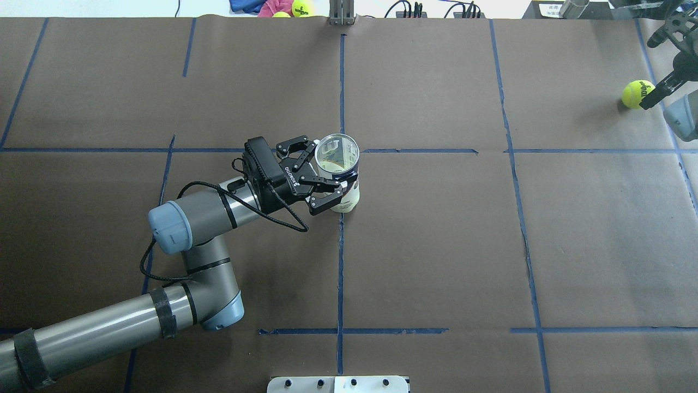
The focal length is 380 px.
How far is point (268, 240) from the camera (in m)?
0.821
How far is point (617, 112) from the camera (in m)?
0.937
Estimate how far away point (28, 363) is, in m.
0.497
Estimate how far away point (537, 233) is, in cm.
82.8
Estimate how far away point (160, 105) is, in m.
0.935
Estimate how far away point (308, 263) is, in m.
0.803
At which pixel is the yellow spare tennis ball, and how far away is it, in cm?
(300, 8), 112.0 cm
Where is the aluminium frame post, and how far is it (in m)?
(341, 11), 0.989 m
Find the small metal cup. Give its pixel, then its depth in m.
(570, 9), 1.078 m
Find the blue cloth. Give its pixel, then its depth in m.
(248, 6), 1.174 m
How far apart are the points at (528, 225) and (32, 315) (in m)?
1.038
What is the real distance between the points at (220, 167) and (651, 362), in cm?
98.1
